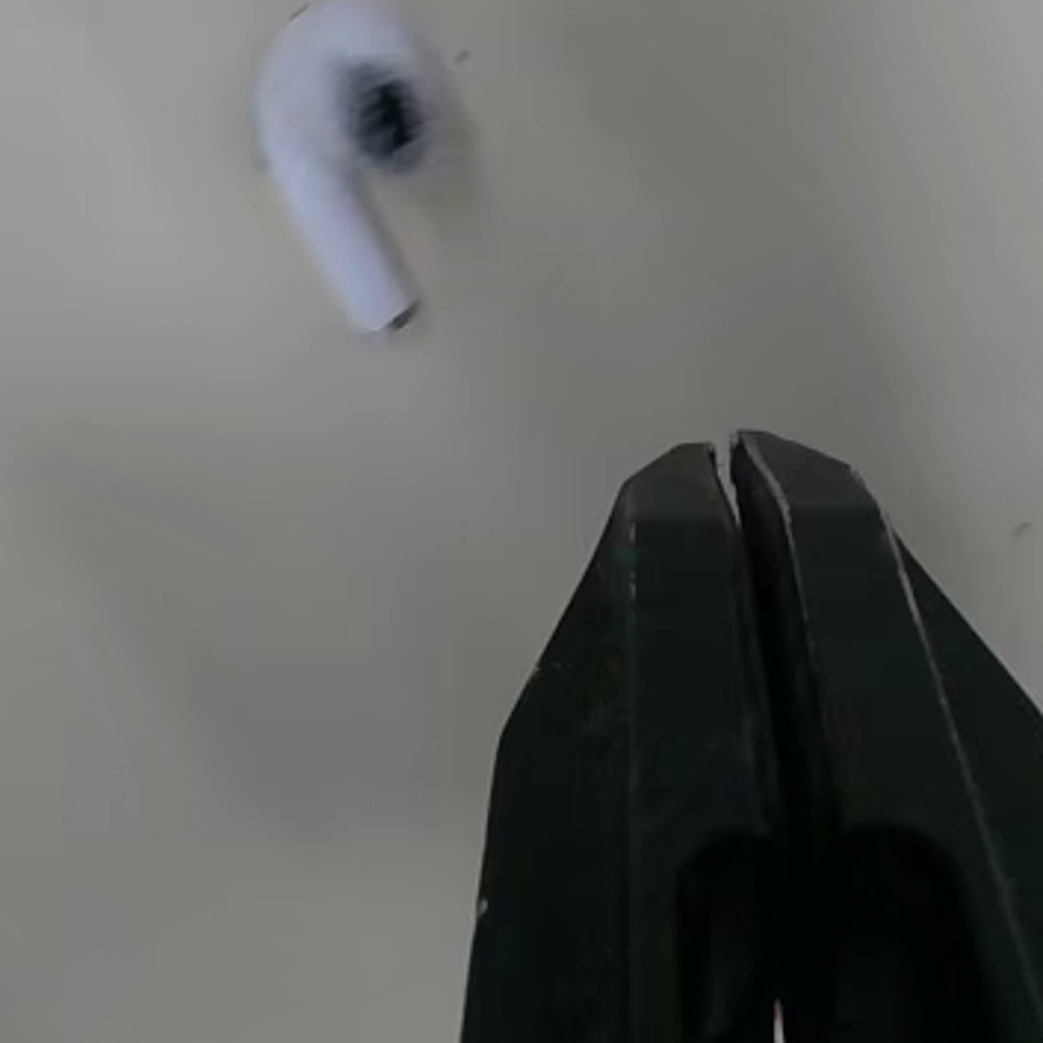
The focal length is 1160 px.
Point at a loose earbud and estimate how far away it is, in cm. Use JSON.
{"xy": [338, 158], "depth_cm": 11.1}
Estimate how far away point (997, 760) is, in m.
0.064
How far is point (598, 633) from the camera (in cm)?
7.1
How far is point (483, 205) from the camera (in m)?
0.115
